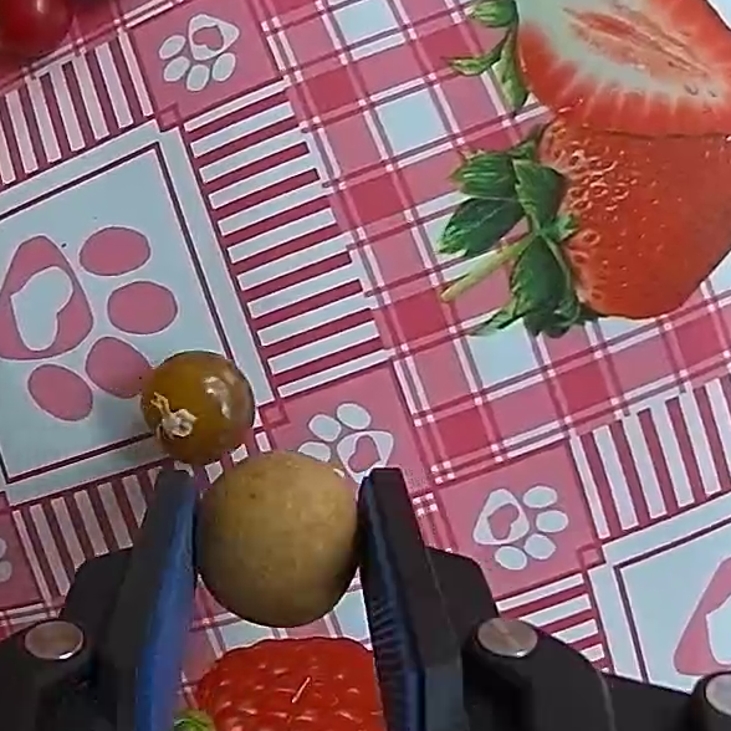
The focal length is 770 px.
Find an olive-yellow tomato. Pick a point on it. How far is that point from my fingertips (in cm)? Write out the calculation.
Where the fingertips would meet: at (280, 513), depth ≈ 12.9 cm
Olive-yellow tomato: at (199, 405), depth ≈ 14.8 cm
Ahead = object depth - fingertip depth = 14.8 - 12.9 = 1.9 cm
Right of the fingertips ≈ -1.6 cm
Down from the fingertips ≈ -1.6 cm
Total distance = sqrt(ahead^2 + right^2 + down^2) = sqrt(1.9^2 + (-1.6)^2 + (-1.6)^2) = 3.0 cm
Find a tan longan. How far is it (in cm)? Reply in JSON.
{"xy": [276, 540], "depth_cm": 10.7}
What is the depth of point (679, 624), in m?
0.140
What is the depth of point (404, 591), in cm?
8.4
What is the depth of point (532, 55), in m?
0.154
